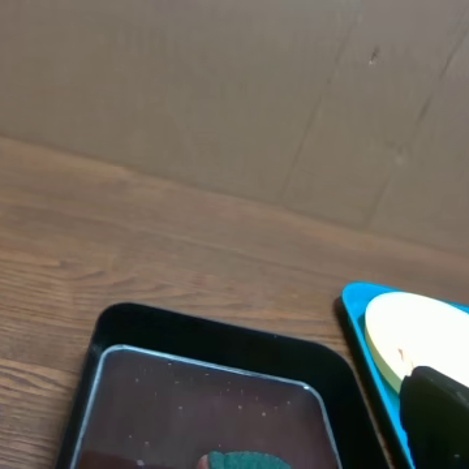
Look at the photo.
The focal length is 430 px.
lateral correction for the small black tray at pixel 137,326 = Left.
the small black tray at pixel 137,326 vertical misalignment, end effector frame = Down 0.122 m.
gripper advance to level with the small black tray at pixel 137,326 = 0.176 m.
